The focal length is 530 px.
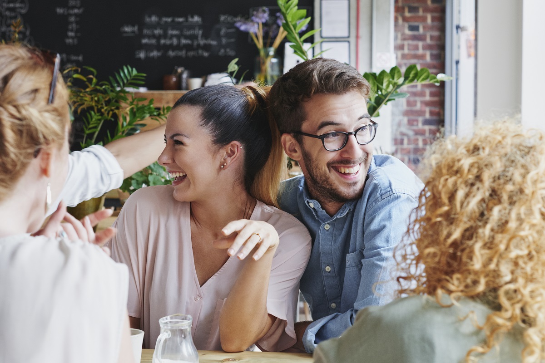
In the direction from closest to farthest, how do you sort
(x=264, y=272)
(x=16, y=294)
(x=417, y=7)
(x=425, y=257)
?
(x=16, y=294), (x=425, y=257), (x=264, y=272), (x=417, y=7)

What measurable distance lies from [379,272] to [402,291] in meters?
0.43

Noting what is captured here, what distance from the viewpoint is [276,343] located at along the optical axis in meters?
1.41

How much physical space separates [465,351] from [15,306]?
22.2 inches

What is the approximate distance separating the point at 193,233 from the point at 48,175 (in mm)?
793

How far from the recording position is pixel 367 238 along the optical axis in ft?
4.37

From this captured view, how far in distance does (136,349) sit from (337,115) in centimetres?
78

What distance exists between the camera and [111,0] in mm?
5023

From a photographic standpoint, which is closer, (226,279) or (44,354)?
(44,354)

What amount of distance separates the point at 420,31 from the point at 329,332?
4.16 m

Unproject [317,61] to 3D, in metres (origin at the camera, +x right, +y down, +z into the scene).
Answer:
(0.13, -0.34, 1.49)

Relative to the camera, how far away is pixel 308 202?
5.00ft

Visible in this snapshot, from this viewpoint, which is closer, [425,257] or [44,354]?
[44,354]

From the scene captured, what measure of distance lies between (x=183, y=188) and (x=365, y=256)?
0.53 m

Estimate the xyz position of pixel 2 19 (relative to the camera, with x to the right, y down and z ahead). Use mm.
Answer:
(-2606, -1567, 5117)

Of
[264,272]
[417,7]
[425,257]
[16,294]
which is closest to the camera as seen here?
[16,294]

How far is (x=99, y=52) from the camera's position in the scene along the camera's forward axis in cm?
507

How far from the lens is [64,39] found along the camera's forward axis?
5090 mm

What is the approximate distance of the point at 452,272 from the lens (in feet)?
2.46

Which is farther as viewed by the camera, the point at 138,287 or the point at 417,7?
the point at 417,7

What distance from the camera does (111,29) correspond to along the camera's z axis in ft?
16.5

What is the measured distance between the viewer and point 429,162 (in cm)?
82

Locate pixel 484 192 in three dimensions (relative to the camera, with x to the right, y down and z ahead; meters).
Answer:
(0.29, 0.02, 0.72)
